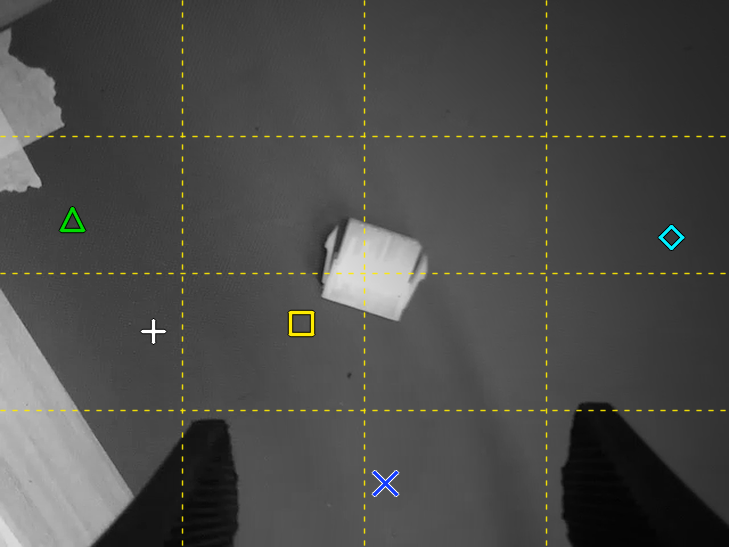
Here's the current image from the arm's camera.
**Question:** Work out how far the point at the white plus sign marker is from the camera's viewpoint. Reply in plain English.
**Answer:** Somewhere near 22 cm.

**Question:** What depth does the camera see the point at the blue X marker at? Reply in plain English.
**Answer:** 23 cm from the camera.

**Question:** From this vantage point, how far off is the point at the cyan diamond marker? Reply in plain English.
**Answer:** About 21 cm.

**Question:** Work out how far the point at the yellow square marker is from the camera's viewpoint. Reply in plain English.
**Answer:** Depth: 22 cm.

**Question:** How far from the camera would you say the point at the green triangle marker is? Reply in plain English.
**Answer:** Around 21 cm.

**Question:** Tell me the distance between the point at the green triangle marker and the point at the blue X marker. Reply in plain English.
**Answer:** 13 cm or so.

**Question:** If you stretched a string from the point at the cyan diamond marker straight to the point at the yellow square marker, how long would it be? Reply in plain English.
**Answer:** Roughly 12 cm in a straight line.

